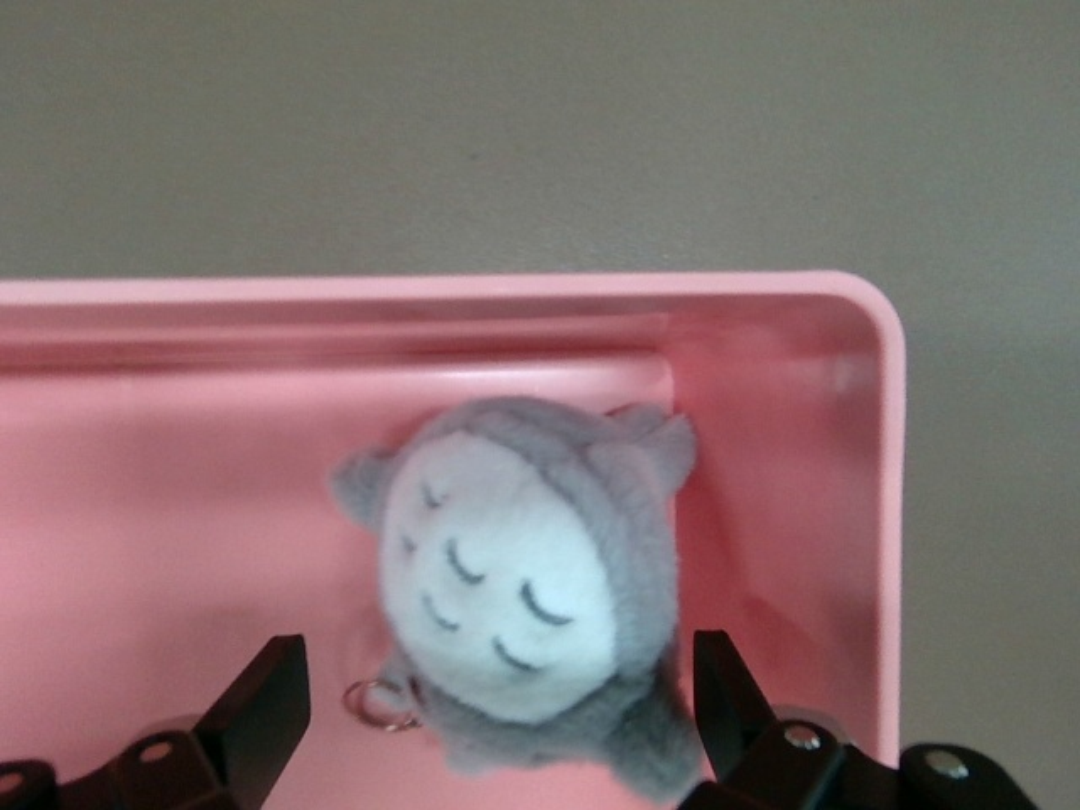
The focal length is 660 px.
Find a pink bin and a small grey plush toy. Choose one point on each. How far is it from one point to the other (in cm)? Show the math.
Pink bin: at (181, 414), depth ≈ 19.5 cm
Small grey plush toy: at (518, 513), depth ≈ 14.0 cm
Offset across the image ≈ 10.5 cm
Depth offset = 19.5 - 14.0 = 5.5 cm
Straight-line distance = √(offset across the image² + depth offset²) = √(10.5² + 5.5²) = 11.9 cm
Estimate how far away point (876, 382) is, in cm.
12.1
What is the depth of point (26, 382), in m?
0.188
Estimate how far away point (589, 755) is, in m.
0.146
